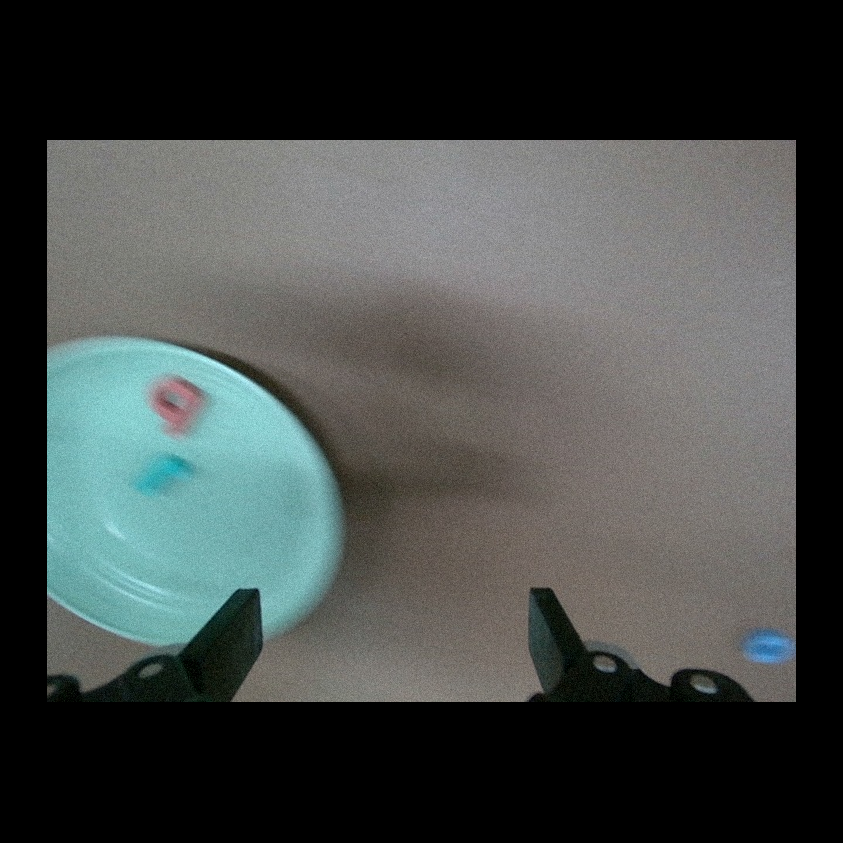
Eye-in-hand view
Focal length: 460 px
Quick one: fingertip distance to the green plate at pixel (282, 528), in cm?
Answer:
14.1
